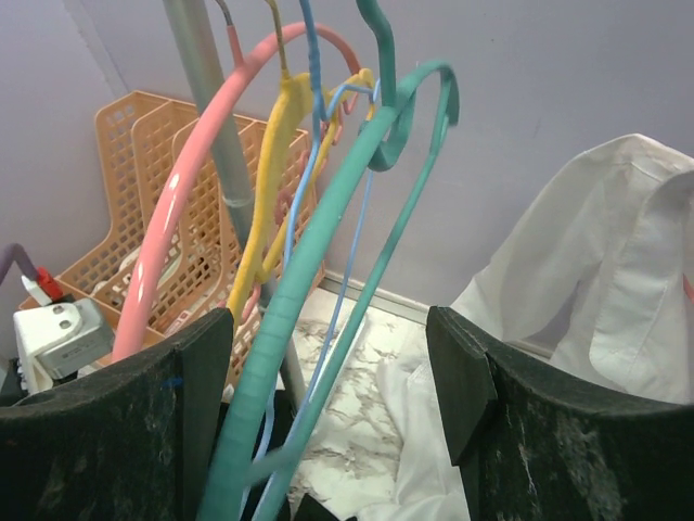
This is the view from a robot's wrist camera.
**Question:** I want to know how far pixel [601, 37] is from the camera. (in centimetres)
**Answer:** Looks like 35.6 cm.

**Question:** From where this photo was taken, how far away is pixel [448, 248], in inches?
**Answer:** 23.4 in, roughly.

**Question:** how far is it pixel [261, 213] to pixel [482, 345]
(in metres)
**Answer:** Around 0.127 m, point to point.

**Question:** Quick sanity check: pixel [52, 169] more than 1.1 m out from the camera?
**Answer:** No

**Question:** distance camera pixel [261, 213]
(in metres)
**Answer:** 0.197 m.

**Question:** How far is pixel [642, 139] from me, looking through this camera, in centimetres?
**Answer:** That's 29.5 cm.

